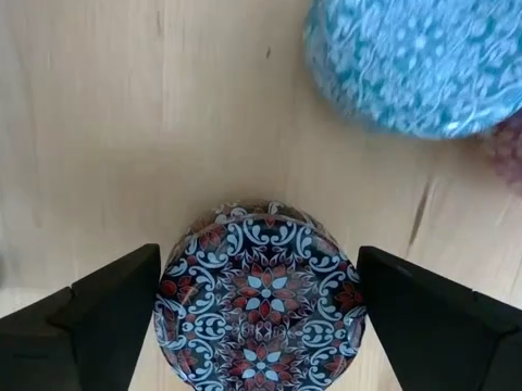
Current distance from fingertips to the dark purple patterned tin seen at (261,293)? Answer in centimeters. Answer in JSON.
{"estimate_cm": 1.5}

